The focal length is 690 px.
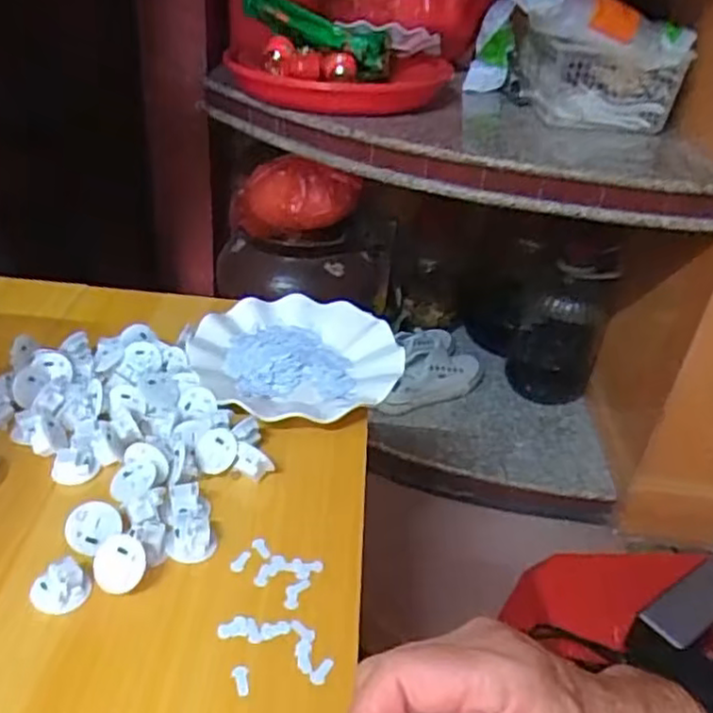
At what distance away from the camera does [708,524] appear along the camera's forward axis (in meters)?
1.130

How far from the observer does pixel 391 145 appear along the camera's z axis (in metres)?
0.940

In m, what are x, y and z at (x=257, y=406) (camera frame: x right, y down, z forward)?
(-0.079, 0.040, 0.549)

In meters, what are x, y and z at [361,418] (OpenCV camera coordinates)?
(0.004, 0.049, 0.554)

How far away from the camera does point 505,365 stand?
4.695 ft

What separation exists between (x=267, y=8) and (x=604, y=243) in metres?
0.708

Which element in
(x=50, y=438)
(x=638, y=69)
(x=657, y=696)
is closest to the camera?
(x=657, y=696)

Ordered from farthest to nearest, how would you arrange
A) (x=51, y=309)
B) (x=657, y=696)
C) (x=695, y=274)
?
1. (x=695, y=274)
2. (x=51, y=309)
3. (x=657, y=696)

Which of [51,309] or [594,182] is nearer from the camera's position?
[51,309]

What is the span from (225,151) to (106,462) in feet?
2.753

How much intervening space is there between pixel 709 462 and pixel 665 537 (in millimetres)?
164

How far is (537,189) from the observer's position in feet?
2.917

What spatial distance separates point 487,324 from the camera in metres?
1.530

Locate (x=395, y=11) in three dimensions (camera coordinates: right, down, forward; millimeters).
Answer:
(59, -528, 1068)

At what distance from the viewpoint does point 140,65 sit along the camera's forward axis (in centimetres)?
103.6

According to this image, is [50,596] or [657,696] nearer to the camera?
[657,696]

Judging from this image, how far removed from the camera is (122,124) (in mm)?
1150

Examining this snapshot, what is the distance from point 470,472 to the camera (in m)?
1.188

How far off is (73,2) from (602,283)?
92.5 centimetres

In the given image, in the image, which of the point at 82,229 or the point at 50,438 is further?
the point at 82,229

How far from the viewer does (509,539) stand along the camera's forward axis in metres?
1.194

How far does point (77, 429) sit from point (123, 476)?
0.066 m

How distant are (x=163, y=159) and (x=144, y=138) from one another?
5.7 centimetres
